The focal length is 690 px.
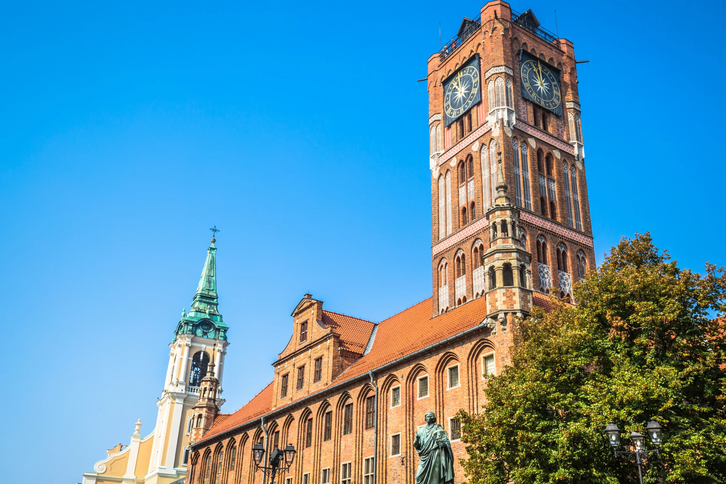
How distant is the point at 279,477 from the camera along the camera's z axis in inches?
1570

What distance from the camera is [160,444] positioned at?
76.8m

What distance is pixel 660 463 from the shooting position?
1947 centimetres

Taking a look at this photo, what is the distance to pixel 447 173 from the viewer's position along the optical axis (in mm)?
41438

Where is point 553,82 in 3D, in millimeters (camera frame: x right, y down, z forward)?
(11823, -9894, 42625)

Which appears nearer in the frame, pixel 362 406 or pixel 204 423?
pixel 362 406

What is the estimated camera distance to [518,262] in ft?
98.2

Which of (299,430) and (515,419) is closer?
(515,419)

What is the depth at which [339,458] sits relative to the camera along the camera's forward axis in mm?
35812

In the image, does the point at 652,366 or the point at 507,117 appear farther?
the point at 507,117

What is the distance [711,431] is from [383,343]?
2244 centimetres

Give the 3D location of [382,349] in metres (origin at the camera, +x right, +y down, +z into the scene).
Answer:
(1.11, 6.00, 38.34)

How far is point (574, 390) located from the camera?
862 inches

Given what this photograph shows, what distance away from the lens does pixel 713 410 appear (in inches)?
793

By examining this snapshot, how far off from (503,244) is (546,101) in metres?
14.7

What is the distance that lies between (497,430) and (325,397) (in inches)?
725

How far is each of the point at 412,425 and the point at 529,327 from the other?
896 cm

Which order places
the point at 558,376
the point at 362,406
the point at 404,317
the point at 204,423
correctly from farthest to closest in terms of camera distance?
the point at 204,423, the point at 404,317, the point at 362,406, the point at 558,376

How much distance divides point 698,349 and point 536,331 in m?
5.33

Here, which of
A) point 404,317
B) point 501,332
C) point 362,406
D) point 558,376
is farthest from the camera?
point 404,317

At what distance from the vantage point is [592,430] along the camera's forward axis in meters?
19.6

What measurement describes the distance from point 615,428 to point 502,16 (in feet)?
99.8

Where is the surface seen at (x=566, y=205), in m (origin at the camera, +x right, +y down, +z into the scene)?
(11.57, -2.05, 38.84)
